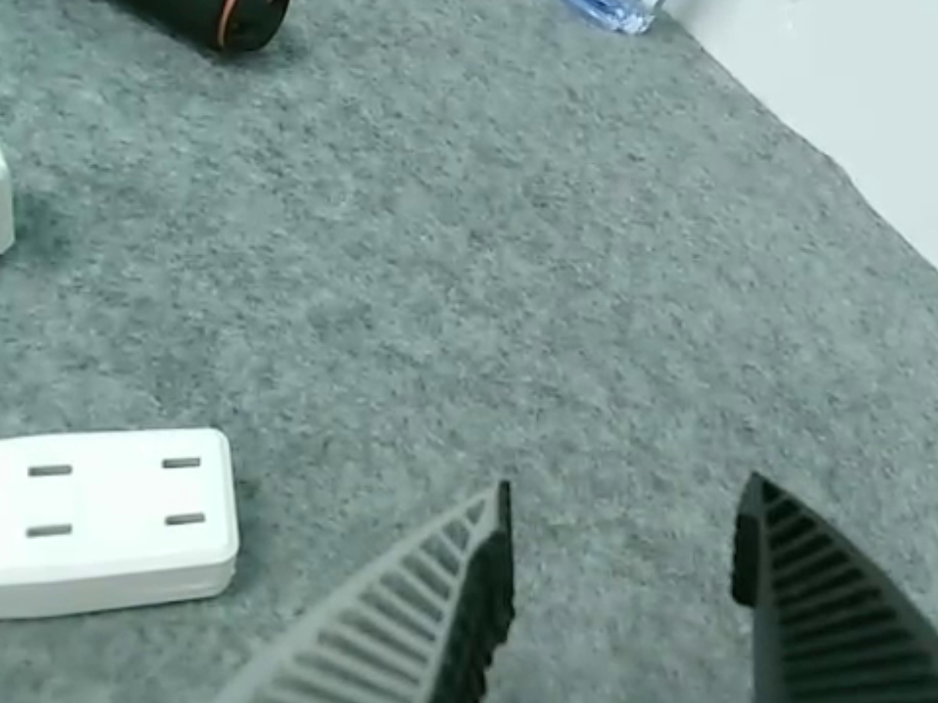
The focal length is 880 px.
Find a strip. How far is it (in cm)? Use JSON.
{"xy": [108, 519], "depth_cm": 16.3}
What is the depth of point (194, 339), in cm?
21.6
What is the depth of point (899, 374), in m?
0.375
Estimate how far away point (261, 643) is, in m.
0.184
